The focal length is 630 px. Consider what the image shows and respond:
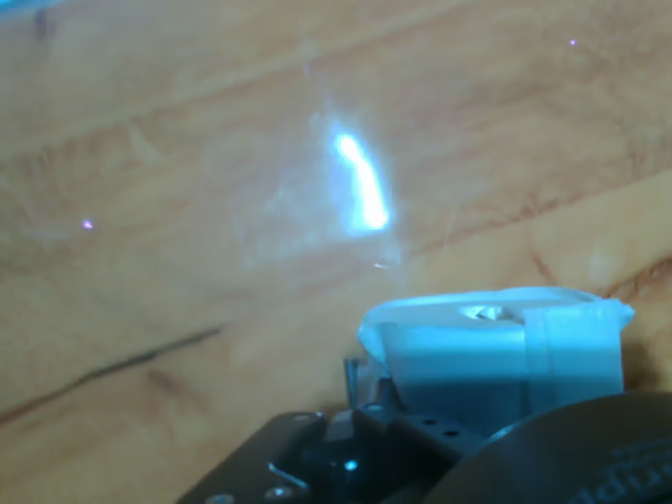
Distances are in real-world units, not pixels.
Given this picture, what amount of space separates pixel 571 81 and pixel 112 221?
0.735 feet

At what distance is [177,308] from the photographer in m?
0.297

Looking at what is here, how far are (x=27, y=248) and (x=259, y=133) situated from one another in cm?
11.7

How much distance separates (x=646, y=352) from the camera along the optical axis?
11.28 inches

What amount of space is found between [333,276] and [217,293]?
54 millimetres

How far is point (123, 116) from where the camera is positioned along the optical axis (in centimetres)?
30.2

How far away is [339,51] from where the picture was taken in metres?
0.299

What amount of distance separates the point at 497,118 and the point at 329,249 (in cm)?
10.1

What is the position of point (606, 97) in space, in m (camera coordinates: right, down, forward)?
(0.129, -0.074, 0.293)

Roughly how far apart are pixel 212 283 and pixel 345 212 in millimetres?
69

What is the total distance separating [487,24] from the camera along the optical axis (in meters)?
0.297

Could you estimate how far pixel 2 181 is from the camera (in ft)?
0.993

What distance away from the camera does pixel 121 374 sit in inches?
11.69

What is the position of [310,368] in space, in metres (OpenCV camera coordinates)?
(-0.012, 0.054, 0.293)

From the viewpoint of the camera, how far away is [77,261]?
0.300m

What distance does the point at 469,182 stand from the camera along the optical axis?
11.58 inches

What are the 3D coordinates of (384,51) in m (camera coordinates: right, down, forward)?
(0.023, -0.095, 0.298)

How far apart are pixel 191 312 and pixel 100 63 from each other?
12.2 centimetres
